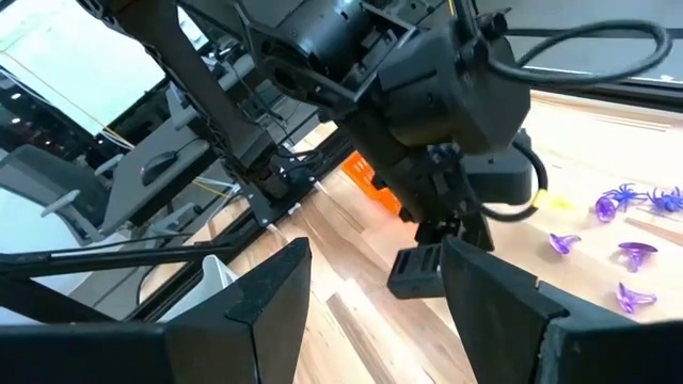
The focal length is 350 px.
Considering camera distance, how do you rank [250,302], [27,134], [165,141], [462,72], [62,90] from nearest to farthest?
[250,302] < [462,72] < [165,141] < [62,90] < [27,134]

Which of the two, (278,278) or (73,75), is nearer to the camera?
(278,278)

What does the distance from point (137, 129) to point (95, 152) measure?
21.12 inches

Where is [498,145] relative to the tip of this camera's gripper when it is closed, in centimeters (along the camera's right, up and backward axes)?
(7.5, 4.5, -8.7)

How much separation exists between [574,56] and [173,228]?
299.3 cm

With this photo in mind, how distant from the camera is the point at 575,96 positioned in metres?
0.431

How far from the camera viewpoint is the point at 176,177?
910 millimetres

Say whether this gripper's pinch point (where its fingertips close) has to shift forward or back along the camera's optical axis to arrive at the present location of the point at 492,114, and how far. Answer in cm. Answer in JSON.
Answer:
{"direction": "forward", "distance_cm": 8.3}

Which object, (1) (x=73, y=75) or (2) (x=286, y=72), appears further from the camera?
(1) (x=73, y=75)

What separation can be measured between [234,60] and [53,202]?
6.817 feet

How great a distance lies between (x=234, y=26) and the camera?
249 millimetres

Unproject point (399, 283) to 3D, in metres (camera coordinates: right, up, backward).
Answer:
(0.038, -0.067, -0.254)

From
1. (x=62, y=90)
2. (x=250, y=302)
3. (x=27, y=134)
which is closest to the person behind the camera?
(x=250, y=302)

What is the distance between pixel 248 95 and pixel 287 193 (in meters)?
0.444

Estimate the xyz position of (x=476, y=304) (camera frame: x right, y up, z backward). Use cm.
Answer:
(3.0, -2.7, -8.2)

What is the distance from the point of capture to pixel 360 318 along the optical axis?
0.386 meters

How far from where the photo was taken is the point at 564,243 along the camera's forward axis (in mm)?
321

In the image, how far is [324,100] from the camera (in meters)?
0.225

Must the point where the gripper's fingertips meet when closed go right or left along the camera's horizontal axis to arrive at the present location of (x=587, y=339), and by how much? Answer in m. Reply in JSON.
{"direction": "right", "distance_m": 0.024}

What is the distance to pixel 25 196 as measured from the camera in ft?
7.142

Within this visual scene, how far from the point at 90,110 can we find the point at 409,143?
3.044 metres

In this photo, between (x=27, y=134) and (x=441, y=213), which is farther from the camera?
(x=27, y=134)

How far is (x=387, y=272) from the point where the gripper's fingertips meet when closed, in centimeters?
31.0

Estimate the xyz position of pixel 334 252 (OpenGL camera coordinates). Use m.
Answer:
(-0.019, -0.084, -0.479)

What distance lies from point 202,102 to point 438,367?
1.346 ft

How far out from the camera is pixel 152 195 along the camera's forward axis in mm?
897

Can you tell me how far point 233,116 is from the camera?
0.492 metres
